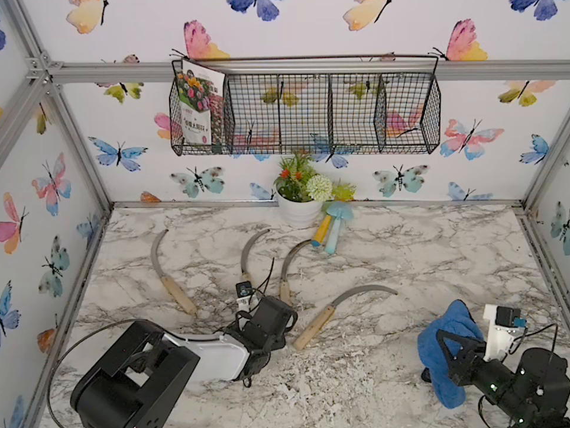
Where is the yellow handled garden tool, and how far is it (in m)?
(322, 229), 1.152 m
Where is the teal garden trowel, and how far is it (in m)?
(340, 209), 1.191 m
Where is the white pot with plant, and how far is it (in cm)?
(303, 193), 107.1 cm
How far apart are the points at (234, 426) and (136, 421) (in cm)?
42.3
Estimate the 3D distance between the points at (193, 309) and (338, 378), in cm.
35.6
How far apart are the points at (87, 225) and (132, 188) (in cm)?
15.6
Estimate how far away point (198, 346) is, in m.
0.586
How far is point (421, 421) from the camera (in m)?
0.865
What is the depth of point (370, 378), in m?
0.919
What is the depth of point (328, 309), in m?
1.006
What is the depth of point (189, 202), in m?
1.270
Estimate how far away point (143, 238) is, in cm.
116.0
